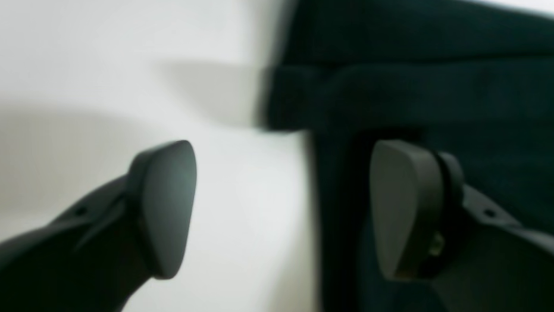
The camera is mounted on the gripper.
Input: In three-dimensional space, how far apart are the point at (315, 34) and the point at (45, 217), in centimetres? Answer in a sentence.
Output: The point at (315, 34) and the point at (45, 217) are 14.5 cm apart.
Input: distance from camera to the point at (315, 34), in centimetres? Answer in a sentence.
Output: The camera is separated from the point at (315, 34) by 16.7 cm.
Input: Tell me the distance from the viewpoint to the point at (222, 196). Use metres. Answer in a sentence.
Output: The point at (222, 196) sits 0.153 m from the camera.
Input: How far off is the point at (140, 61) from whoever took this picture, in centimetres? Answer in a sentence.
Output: The camera sees the point at (140, 61) at a depth of 14.4 cm.
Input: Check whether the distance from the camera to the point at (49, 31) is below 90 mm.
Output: no
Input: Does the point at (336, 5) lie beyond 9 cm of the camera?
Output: yes
